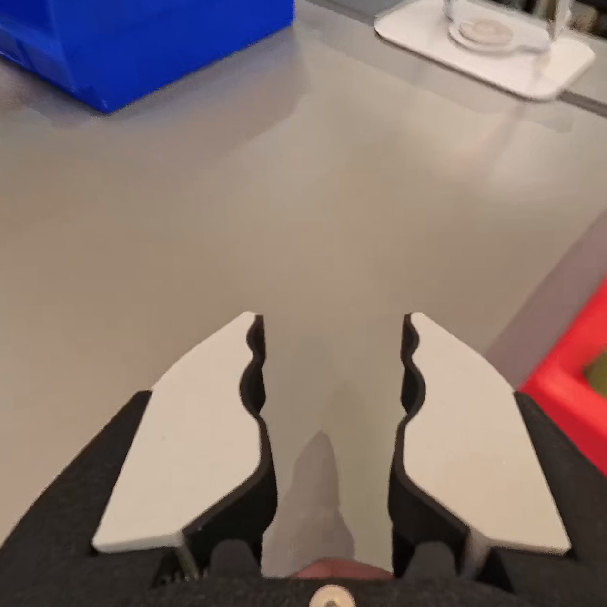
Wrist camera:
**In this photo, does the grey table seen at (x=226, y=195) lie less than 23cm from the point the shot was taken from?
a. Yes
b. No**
b

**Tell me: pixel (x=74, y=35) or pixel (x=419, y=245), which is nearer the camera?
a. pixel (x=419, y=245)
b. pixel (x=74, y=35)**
a

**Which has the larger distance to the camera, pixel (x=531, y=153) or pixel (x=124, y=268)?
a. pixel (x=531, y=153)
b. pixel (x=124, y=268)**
a

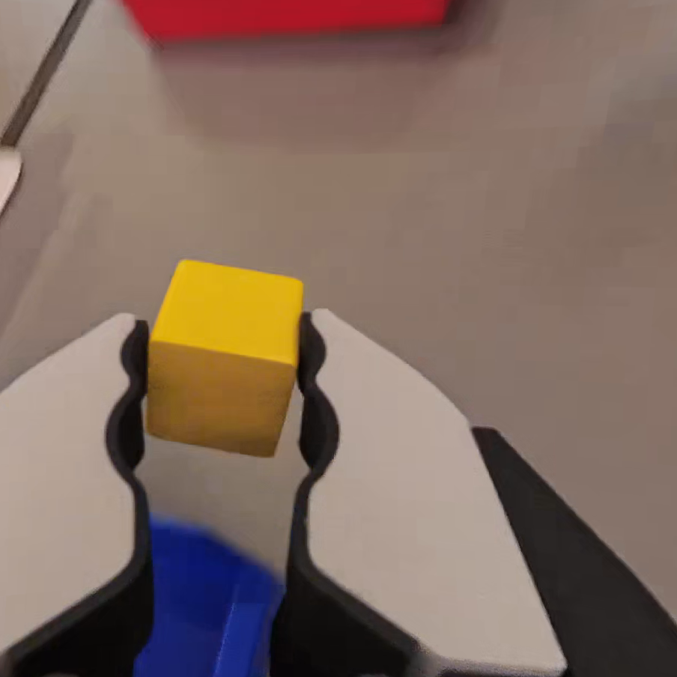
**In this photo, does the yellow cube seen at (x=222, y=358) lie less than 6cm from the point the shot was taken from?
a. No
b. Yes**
a

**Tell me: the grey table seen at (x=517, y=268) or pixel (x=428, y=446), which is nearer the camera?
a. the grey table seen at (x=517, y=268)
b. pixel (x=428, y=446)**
b

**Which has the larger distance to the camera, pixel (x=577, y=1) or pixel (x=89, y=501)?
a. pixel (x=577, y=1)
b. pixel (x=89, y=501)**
a

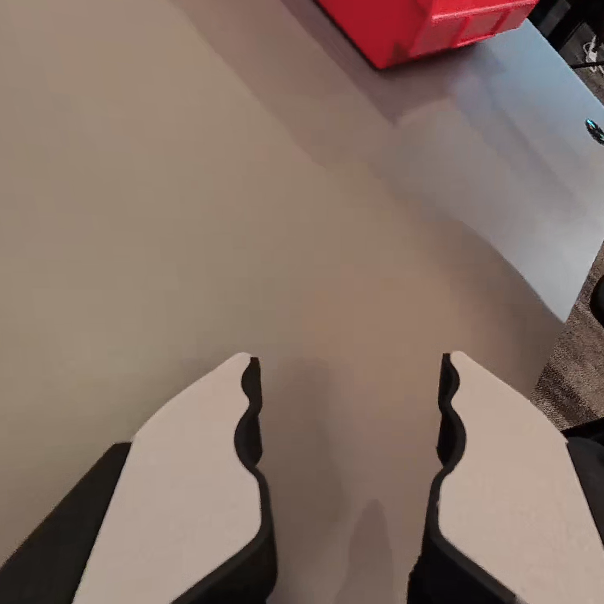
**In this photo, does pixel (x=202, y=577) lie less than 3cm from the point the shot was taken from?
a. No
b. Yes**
a

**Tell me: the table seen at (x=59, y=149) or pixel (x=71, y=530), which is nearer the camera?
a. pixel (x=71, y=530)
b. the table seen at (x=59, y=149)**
a

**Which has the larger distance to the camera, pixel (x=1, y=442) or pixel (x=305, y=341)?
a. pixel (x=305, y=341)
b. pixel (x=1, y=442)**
a

